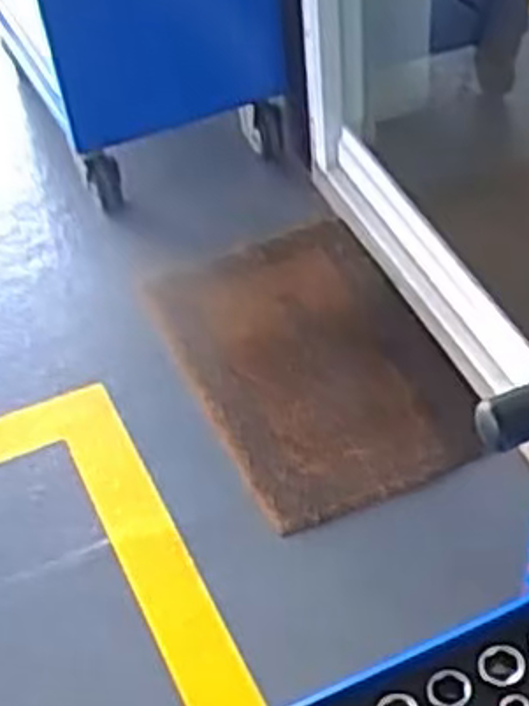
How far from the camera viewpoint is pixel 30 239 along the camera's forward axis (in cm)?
268.6

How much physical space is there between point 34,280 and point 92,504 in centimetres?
66.3

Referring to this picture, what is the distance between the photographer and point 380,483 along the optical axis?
77.22 inches

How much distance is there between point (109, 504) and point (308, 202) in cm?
101.0

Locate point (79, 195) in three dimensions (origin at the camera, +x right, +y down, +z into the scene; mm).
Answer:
(-407, -343, 2679)

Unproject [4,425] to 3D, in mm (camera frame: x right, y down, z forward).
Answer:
(-474, 139, 2138)

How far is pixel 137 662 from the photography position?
6.107 ft

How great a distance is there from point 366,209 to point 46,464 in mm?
853

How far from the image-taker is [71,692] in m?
1.857

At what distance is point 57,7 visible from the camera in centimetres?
274.1

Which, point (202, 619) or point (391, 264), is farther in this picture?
point (391, 264)

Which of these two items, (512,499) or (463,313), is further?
(463,313)

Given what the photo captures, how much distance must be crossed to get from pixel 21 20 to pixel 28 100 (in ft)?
0.640

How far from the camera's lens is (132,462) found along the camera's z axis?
2022 millimetres

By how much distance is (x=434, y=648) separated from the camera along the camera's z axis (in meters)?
0.663

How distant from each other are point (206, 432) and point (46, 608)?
43.0cm

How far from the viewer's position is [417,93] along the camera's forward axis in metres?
2.746

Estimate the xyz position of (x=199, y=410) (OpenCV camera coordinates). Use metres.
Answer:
(-0.119, 0.108, 2.123)

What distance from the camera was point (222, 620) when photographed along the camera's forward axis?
6.183 feet

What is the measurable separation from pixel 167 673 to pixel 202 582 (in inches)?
6.46
